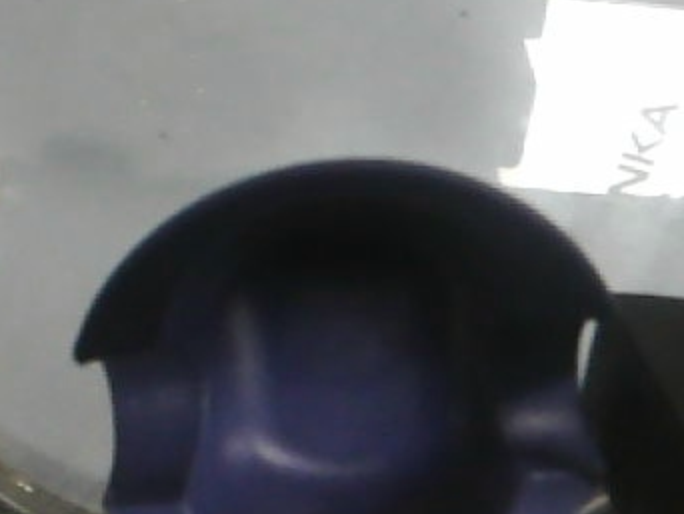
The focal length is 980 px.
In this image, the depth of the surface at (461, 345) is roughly 12.0 centimeters.
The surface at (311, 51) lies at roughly 14.8 centimeters from the camera.
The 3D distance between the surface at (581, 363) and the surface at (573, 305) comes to 1.0 centimeters.
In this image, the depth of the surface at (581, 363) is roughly 11.7 centimeters.
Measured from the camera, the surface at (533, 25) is 14.9 centimeters away.
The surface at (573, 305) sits 10.9 centimeters from the camera.
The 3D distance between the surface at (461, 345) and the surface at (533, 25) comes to 5.6 centimeters.
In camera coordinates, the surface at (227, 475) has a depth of 11.8 centimeters.
